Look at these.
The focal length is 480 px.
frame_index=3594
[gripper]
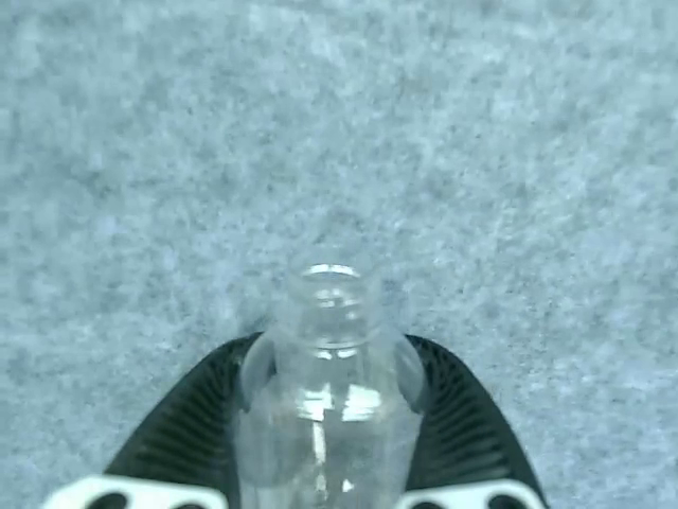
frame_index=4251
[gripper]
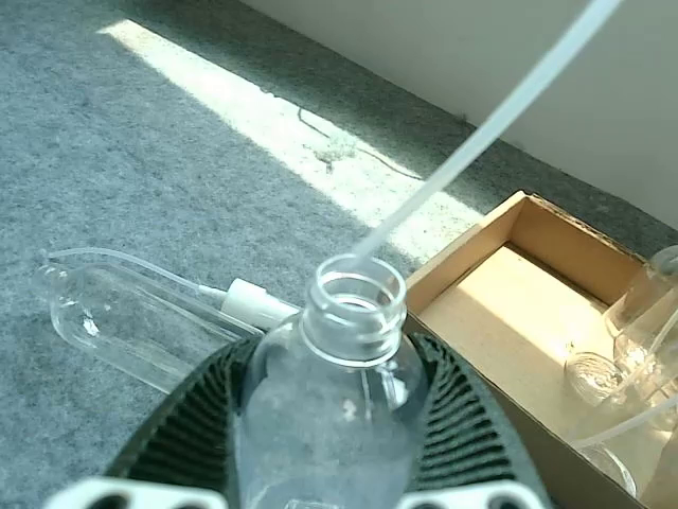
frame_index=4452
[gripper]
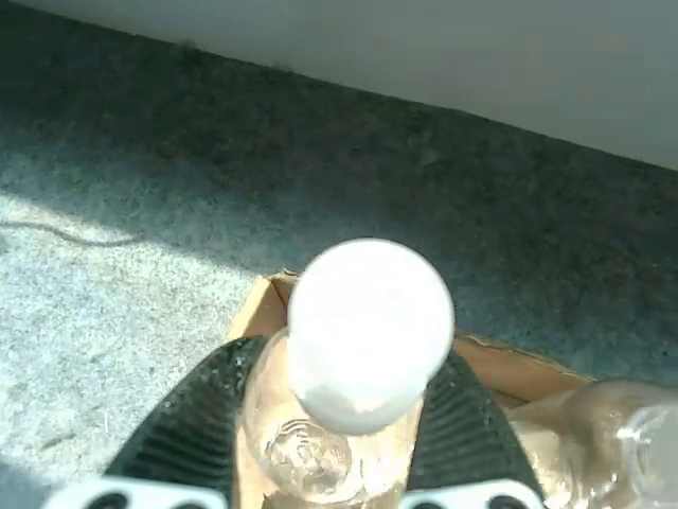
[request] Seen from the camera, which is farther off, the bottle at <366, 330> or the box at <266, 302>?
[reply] The box.
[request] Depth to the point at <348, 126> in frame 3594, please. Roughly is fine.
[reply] 0.11 m.
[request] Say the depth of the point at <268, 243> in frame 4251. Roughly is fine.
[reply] 0.30 m.
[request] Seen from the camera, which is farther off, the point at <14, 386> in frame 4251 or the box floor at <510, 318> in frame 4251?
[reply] The box floor at <510, 318> in frame 4251.
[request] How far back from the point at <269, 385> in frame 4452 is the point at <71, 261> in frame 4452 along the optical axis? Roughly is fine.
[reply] 0.12 m.
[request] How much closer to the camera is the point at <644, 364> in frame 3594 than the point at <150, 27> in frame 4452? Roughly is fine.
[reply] 0.15 m.
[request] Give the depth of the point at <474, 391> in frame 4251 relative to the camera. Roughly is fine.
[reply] 0.10 m.
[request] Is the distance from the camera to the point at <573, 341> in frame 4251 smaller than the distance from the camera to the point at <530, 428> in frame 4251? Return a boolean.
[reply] False
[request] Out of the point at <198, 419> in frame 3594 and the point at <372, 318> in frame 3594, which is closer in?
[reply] The point at <198, 419> in frame 3594.
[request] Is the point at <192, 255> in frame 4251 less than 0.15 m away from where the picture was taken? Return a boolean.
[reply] False
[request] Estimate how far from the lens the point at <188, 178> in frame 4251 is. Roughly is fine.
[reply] 0.34 m.
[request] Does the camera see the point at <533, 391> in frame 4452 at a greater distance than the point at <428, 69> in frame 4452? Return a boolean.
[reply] False
